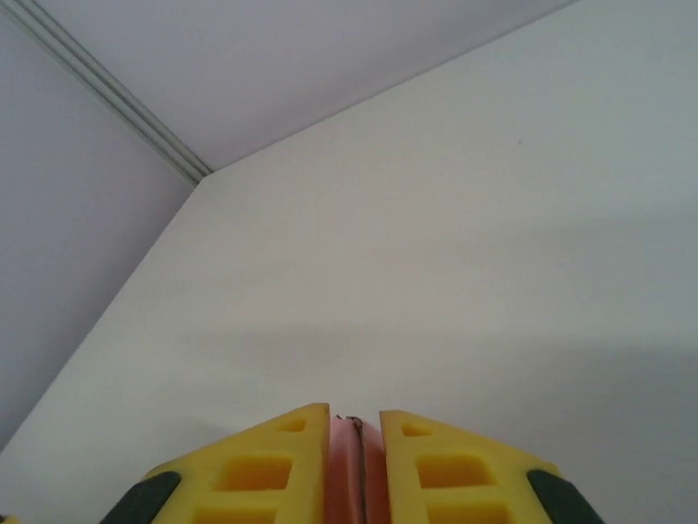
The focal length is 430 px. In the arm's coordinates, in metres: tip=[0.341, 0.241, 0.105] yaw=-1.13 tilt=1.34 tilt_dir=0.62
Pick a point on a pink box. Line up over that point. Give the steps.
Pink box: at (354, 480)
Spot straight below the gripper: (355, 424)
Gap right in the image ~ 0.004 m
Gap up in the image ~ -0.014 m
Image right, in the arm's axes = (cos(yaw), sin(yaw)) = (cos(-1.13), sin(-1.13)) = (0.427, -0.904)
Image up, in the arm's axes = (-sin(yaw), cos(yaw)) = (0.904, 0.427)
Move = gap right * image right + gap up * image up = 0.004 * (0.427, -0.904) + (-0.014) * (0.904, 0.427) = (-0.011, -0.010) m
Target = tip + move = (0.341, 0.241) + (-0.011, -0.010) = (0.330, 0.231) m
Distance to move = sqrt((-0.011)**2 + (-0.010)**2) = 0.015 m
Already lined up (within 0.02 m)? 0.015 < 0.02, so yes
